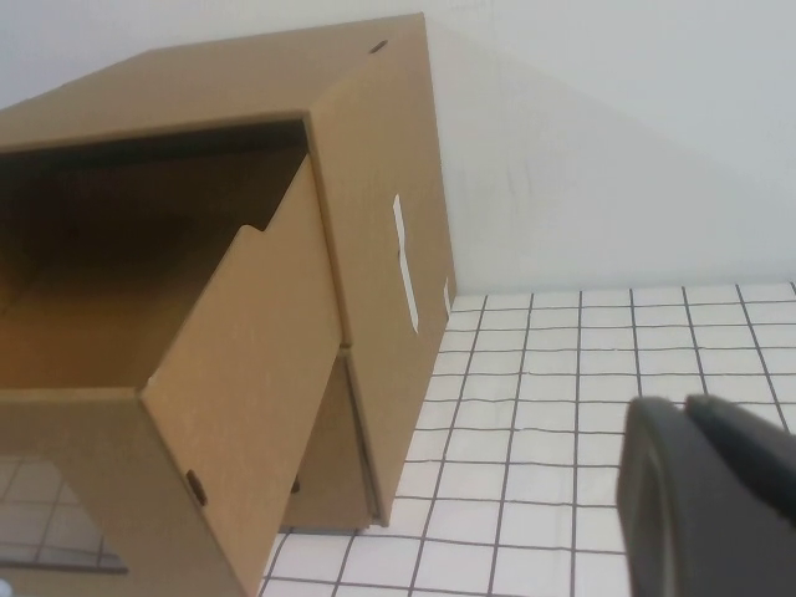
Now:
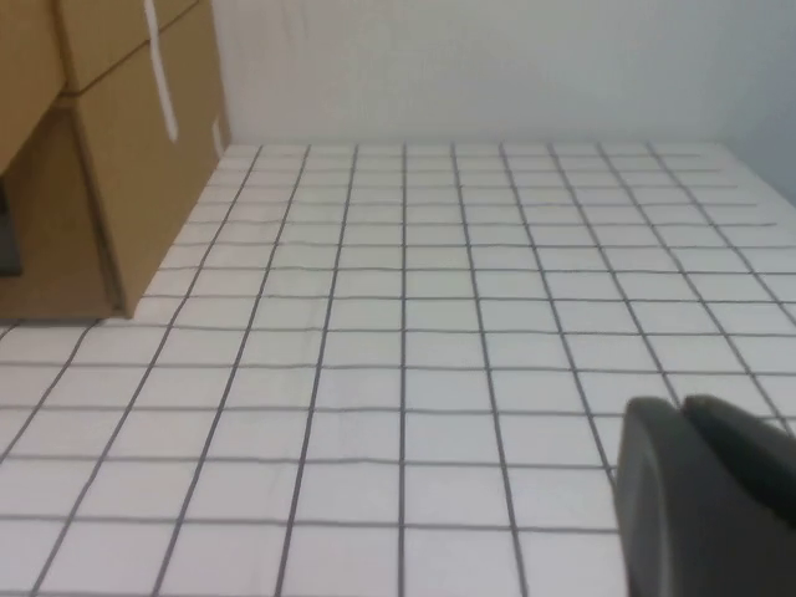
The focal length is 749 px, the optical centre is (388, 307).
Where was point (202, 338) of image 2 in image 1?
[454, 555]
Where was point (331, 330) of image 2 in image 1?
[579, 550]
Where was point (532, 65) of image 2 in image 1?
[772, 208]
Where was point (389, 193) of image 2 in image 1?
[621, 359]
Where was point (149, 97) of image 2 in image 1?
[396, 307]
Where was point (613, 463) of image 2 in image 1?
out of view
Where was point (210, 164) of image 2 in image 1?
[441, 327]
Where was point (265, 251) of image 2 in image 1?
[502, 440]
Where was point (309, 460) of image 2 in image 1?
out of view
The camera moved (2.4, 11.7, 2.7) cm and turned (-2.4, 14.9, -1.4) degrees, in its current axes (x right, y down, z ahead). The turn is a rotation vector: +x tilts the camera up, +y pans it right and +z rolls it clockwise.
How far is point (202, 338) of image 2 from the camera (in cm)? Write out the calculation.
Same point in image 1: (454, 555)
Lens distortion: small
Without the rotation = (454, 555) rotated by (2.4, -14.9, 1.4) degrees = (252, 522)
Shift in y = 522 - 338 = 184 px
Pixels from centre = 522 - 307 = 215 px
Depth = (focal length * move down - pixels from centre * move ahead) / shift = (749 * 11.7 - 215 * 2.7) / 184 = (8763.3 - 580.5) / 184 = 8182.8 / 184 = 44.5 cm
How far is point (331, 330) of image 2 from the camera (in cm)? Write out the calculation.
Same point in image 1: (579, 550)
Lens distortion: small
Without the rotation = (579, 550) rotated by (2.4, -14.9, 1.4) degrees = (374, 511)
Shift in y = 511 - 330 = 181 px
Pixels from centre = 511 - 307 = 204 px
Depth = (focal length * move down - pixels from centre * move ahead) / shift = (749 * 11.7 - 204 * 2.7) / 181 = (8763.3 - 550.8) / 181 = 8212.5 / 181 = 45.4 cm
